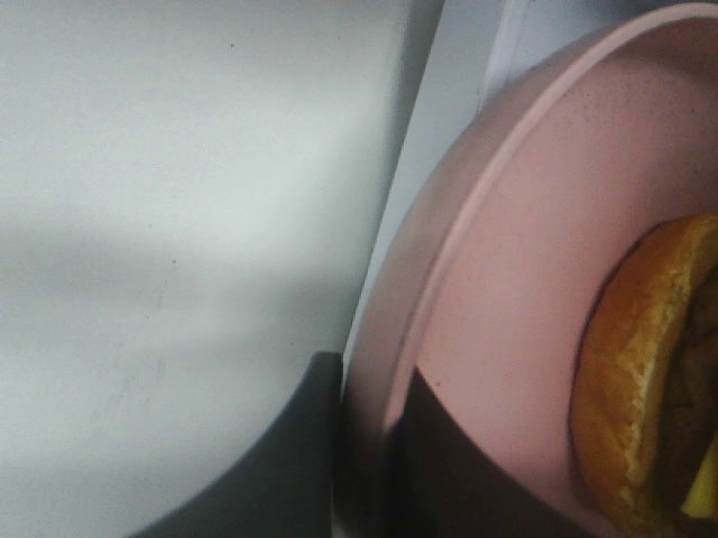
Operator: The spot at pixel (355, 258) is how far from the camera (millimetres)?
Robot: about 184 millimetres
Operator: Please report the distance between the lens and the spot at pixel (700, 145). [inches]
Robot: about 6.5 inches
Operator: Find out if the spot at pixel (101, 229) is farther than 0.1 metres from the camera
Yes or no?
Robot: yes
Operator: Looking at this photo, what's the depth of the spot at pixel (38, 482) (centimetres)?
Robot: about 14.3 centimetres
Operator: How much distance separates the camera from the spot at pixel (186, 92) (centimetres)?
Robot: about 15.2 centimetres
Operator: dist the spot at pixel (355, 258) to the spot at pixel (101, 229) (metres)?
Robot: about 0.076 metres
